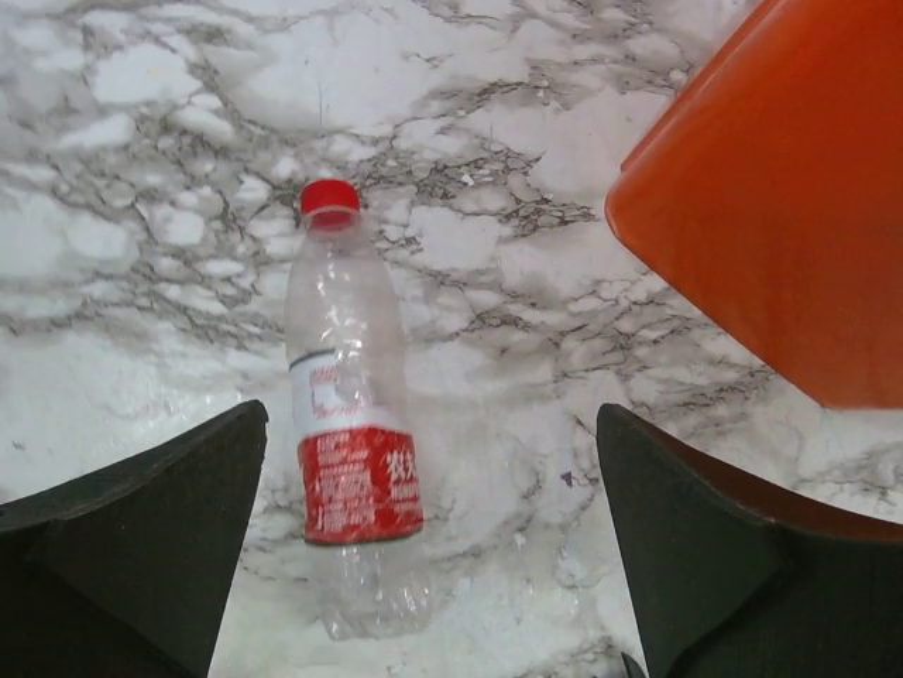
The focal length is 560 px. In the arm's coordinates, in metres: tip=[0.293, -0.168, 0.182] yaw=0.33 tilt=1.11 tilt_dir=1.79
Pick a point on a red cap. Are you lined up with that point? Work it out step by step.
Red cap: pixel (320, 194)
Spot straight below the gripper: (388, 437)
Error right in the image ≈ -0.038 m
Error up in the image ≈ 0.137 m
Image right, in the arm's axes = (cos(yaw), sin(yaw)) = (cos(0.33), sin(0.33)) = (0.946, 0.324)
Image up, in the arm's axes = (-sin(yaw), cos(yaw)) = (-0.324, 0.946)
Move = error right × image right + error up × image up = -0.038 × (0.946, 0.324) + 0.137 × (-0.324, 0.946) = (-0.080, 0.117) m
Goal = tip + move = (0.293, -0.168) + (-0.080, 0.117) = (0.213, -0.051) m
Length of the move = √((-0.080)² + 0.117²) = 0.142 m
Lined up (within 0.02 m)? 0.142 ≥ 0.02, so no
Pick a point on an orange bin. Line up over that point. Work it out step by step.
Orange bin: pixel (759, 197)
Spot straight below the gripper: (388, 437)
Error right in the image ≈ 0.170 m
Error up in the image ≈ 0.115 m
Image right, in the arm's axes = (cos(yaw), sin(yaw)) = (cos(0.33), sin(0.33)) = (0.946, 0.324)
Image up, in the arm's axes = (-sin(yaw), cos(yaw)) = (-0.324, 0.946)
Move = error right × image right + error up × image up = 0.170 × (0.946, 0.324) + 0.115 × (-0.324, 0.946) = (0.124, 0.164) m
Goal = tip + move = (0.293, -0.168) + (0.124, 0.164) = (0.417, -0.004) m
Length of the move = √(0.124² + 0.164²) = 0.206 m
Already lined up (within 0.02 m)? 0.206 ≥ 0.02, so no
